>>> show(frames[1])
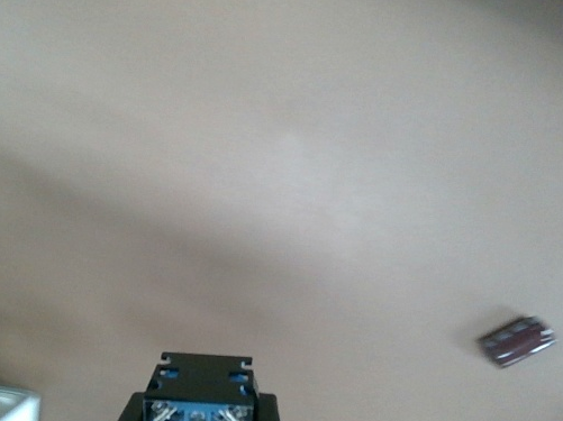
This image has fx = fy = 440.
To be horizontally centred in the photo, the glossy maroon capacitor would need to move left.
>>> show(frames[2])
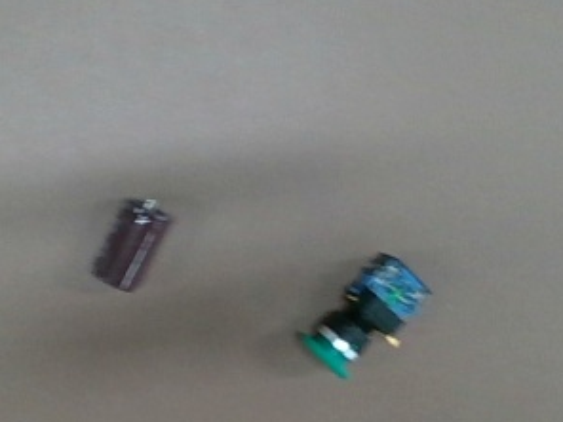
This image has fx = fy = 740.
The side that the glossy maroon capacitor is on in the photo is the left.
